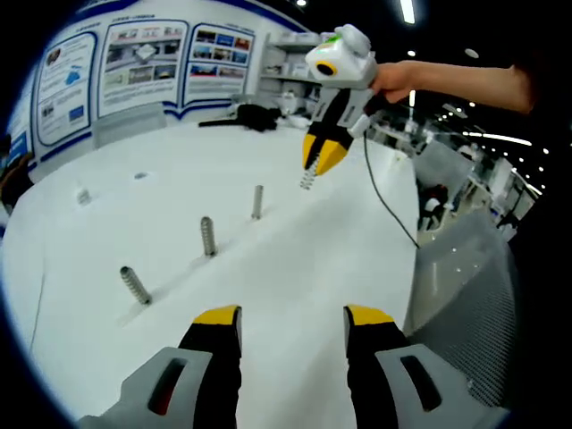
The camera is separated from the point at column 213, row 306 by 0.178 metres.
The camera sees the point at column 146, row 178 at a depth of 0.353 metres.
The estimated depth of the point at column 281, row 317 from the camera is 0.184 metres.
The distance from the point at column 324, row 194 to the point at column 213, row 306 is 0.331 metres.
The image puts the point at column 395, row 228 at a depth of 0.368 metres.
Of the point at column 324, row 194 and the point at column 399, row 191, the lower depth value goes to the point at column 324, row 194.
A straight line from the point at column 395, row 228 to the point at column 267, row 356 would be 0.354 metres long.
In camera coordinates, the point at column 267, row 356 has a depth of 0.147 metres.
